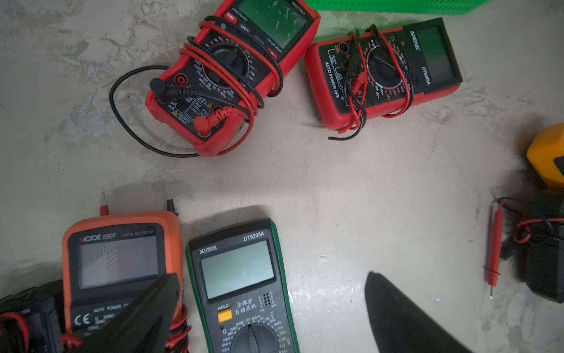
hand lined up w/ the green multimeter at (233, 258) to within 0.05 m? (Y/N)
N
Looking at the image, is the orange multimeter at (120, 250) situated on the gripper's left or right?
left
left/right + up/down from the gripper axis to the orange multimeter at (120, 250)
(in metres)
0.117 left and 0.032 down
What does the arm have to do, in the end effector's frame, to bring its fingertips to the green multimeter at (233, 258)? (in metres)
0.035 left, 0.060 down and 0.065 forward
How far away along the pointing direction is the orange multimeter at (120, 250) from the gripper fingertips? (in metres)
0.048
